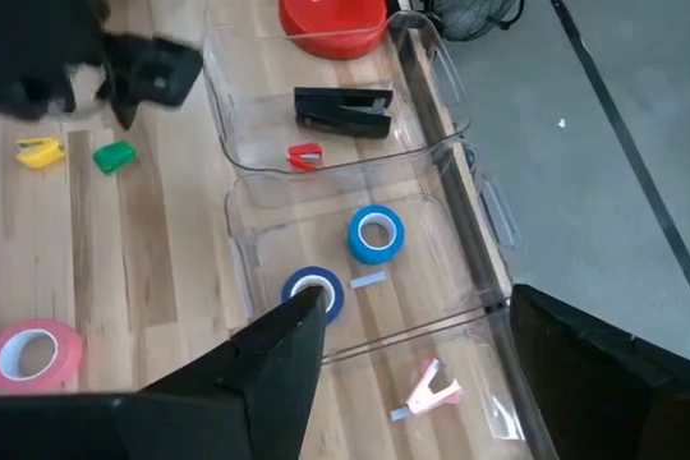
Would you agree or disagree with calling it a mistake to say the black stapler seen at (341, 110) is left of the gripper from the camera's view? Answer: disagree
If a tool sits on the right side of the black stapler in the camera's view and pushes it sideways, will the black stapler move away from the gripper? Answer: yes
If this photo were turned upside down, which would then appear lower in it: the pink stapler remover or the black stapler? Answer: the black stapler
